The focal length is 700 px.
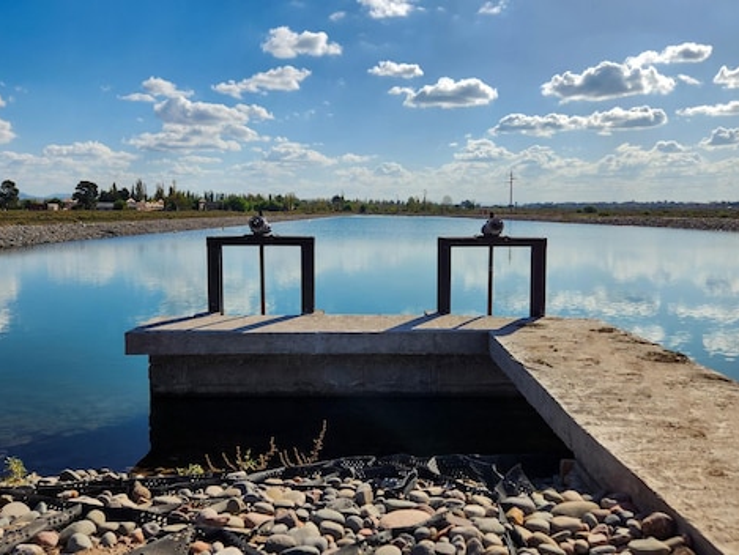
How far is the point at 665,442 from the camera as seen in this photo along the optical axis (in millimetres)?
5069

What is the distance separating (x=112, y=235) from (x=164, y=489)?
194 ft

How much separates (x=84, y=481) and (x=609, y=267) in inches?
1191

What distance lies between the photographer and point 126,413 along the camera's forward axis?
1001cm

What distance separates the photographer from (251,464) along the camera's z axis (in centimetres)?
700

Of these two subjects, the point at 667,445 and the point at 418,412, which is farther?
the point at 418,412

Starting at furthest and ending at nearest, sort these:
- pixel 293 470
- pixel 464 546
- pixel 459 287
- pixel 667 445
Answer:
pixel 459 287 → pixel 293 470 → pixel 667 445 → pixel 464 546

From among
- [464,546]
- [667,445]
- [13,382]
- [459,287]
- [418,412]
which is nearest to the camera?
[464,546]

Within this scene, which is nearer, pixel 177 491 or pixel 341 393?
pixel 177 491

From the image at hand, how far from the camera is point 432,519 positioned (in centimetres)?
447

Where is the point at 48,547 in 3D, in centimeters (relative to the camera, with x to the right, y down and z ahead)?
(-194, 163, 428)

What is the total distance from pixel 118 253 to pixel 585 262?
26.0 m

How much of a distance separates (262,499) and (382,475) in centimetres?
113

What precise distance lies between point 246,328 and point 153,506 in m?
4.83

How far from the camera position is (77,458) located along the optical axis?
8.22 m

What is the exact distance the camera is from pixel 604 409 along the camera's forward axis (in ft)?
19.7

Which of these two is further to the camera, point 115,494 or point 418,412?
point 418,412

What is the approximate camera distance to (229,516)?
15.0ft

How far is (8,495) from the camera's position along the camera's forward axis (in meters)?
5.15

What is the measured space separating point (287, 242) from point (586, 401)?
20.5ft

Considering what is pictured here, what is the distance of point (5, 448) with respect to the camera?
8415 mm

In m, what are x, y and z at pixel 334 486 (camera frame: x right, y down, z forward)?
(-0.27, 1.63, 5.45)

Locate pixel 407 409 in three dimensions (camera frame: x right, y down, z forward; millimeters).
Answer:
(529, 1834, 9715)
